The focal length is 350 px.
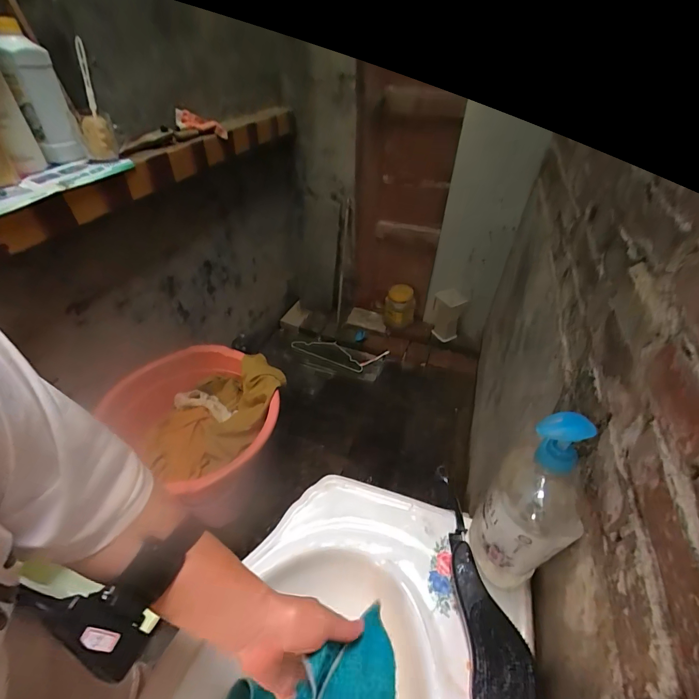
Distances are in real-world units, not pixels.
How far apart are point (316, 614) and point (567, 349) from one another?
0.546 m

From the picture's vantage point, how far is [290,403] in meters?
1.802

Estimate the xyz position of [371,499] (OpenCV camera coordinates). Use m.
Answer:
(0.035, 0.237, 0.553)

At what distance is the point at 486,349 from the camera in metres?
1.709

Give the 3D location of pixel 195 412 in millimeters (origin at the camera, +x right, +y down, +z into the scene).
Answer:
(-478, 195, 1092)

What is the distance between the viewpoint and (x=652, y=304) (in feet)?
1.174

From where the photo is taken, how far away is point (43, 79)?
2.581 ft

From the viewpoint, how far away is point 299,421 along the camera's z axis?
5.734 feet

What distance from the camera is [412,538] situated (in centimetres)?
51.6

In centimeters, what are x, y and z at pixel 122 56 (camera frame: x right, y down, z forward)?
(-63.3, -81.8, 97.8)

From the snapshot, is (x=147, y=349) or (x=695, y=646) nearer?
(x=695, y=646)

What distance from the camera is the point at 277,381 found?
1055 millimetres

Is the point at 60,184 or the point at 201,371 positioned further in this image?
the point at 201,371

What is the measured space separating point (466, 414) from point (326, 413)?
66.7cm

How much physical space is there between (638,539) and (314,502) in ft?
1.314

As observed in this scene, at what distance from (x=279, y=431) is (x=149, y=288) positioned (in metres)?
0.769

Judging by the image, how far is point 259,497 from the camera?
1.302 meters

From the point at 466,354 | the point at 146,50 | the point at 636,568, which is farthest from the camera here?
the point at 466,354

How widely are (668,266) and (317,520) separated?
0.544 meters

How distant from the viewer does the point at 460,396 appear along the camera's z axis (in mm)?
1648

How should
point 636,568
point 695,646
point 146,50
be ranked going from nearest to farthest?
point 695,646
point 636,568
point 146,50

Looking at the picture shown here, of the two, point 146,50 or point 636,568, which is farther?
point 146,50

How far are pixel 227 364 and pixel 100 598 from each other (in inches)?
35.51
